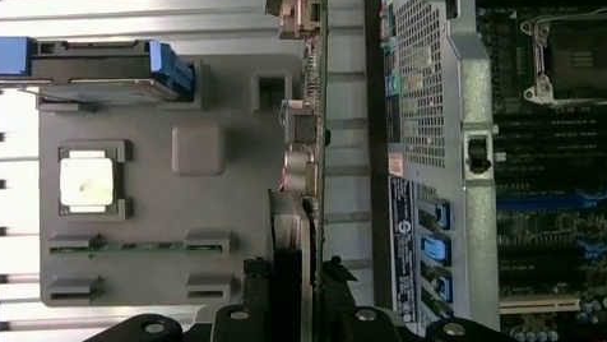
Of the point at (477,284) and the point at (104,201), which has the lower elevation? point at (104,201)
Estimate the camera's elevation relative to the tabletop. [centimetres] 41.7
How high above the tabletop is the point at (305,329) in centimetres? 28.2
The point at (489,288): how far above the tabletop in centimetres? 15.4
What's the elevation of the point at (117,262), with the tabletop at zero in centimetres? 0.0
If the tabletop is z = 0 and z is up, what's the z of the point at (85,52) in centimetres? 15.3
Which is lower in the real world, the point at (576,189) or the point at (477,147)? point at (576,189)
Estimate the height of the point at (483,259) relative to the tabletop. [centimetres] 15.4
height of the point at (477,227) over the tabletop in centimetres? 15.5
